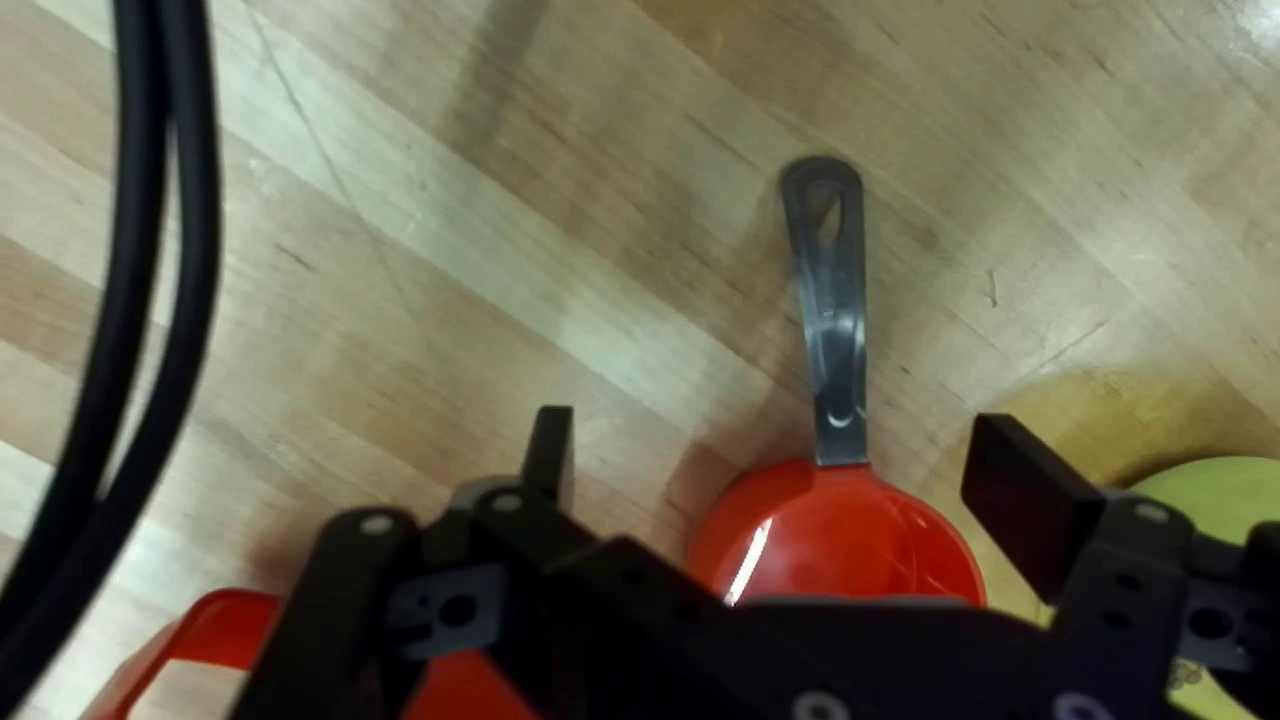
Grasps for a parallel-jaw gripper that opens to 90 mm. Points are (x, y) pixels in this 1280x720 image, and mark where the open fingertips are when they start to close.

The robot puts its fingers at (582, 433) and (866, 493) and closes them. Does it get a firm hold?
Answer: No

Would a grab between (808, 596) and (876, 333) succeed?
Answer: No

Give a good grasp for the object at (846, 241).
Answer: [[698, 449], [973, 496]]

